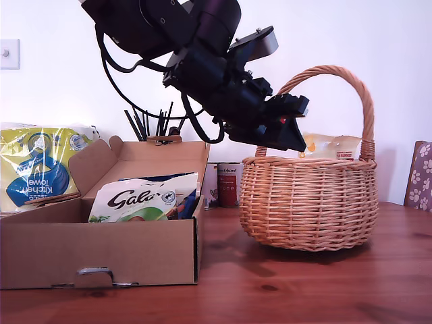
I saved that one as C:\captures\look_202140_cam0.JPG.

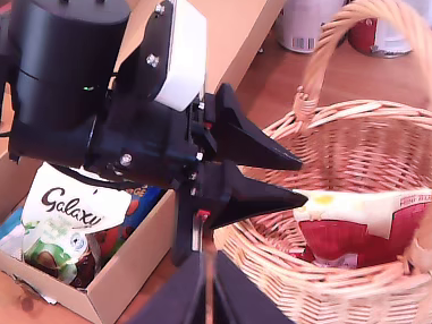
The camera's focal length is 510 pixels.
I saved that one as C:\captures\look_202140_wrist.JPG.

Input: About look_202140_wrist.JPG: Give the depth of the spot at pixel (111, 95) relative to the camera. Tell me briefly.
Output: Roughly 31.0 cm from the viewpoint.
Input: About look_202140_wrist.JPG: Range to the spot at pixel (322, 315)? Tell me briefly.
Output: About 36.9 cm.
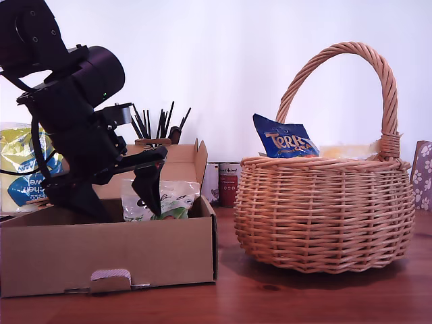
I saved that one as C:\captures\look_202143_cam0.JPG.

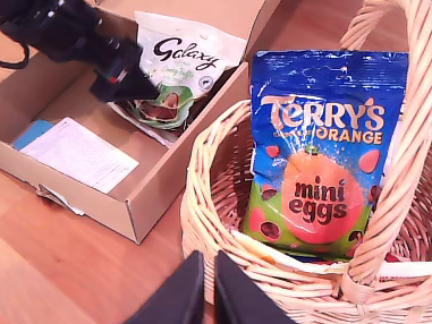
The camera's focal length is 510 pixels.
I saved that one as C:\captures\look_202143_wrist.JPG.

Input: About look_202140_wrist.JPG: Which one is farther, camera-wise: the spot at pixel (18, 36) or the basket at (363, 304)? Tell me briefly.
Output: The basket at (363, 304) sits farther back.
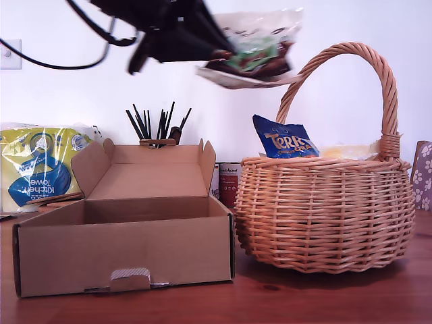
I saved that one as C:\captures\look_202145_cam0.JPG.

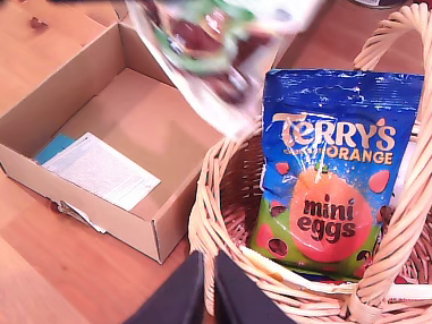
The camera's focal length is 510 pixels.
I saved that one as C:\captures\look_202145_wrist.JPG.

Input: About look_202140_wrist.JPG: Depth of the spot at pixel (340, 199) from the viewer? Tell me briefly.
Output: The camera is 37.2 cm from the spot at pixel (340, 199).
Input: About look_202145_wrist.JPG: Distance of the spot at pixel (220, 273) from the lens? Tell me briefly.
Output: The depth is 11.6 cm.
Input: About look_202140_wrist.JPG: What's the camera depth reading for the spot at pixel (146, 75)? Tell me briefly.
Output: Depth: 27.7 cm.
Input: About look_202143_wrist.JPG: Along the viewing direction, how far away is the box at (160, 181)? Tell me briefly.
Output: About 45.1 cm from the camera.
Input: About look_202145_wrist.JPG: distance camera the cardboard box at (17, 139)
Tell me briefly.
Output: About 51.4 cm from the camera.
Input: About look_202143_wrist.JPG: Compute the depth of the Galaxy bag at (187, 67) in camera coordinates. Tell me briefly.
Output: Approximately 51.9 cm.
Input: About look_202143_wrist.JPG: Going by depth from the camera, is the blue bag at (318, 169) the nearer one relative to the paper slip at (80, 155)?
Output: yes
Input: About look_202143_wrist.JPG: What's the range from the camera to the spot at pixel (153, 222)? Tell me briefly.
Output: Somewhere near 47.1 cm.
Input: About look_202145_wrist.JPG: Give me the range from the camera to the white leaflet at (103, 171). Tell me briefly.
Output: 52.1 cm or so.
